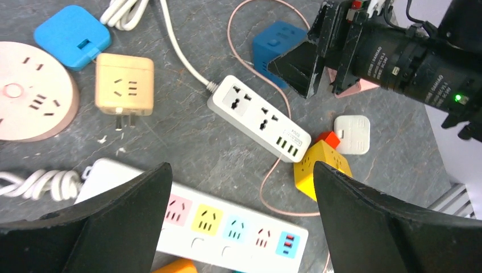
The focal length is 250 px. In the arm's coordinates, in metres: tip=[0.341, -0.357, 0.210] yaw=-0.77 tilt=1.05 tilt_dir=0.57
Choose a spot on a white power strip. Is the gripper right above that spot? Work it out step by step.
White power strip: pixel (235, 102)
Going straight down, the gripper lands at: (188, 167)
Offset right in the image ≈ 0.057 m
Offset up in the image ≈ 0.088 m
Image right, in the arm's axes = (cos(yaw), sin(yaw)) = (cos(-0.77), sin(-0.77)) = (0.718, -0.696)
Image up, in the arm's axes = (-sin(yaw), cos(yaw)) = (0.696, 0.718)
Move = offset right × image right + offset up × image up = 0.057 × (0.718, -0.696) + 0.088 × (0.696, 0.718) = (0.102, 0.024) m
Target = tip + move = (0.341, -0.357) + (0.102, 0.024) = (0.443, -0.333) m
Length of the move = √(0.102² + 0.024²) = 0.105 m
Lined up (within 0.02 m)? 0.105 ≥ 0.02, so no
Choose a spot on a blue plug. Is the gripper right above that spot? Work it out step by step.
Blue plug: pixel (73, 36)
Going straight down, the gripper lands at: (188, 167)
Offset right in the image ≈ -0.137 m
Offset up in the image ≈ 0.148 m
Image right, in the arm's axes = (cos(yaw), sin(yaw)) = (cos(-0.77), sin(-0.77)) = (0.718, -0.696)
Image up, in the arm's axes = (-sin(yaw), cos(yaw)) = (0.696, 0.718)
Move = offset right × image right + offset up × image up = -0.137 × (0.718, -0.696) + 0.148 × (0.696, 0.718) = (0.005, 0.202) m
Target = tip + move = (0.341, -0.357) + (0.005, 0.202) = (0.346, -0.155) m
Length of the move = √(0.005² + 0.202²) = 0.202 m
Lined up (within 0.02 m)? 0.202 ≥ 0.02, so no
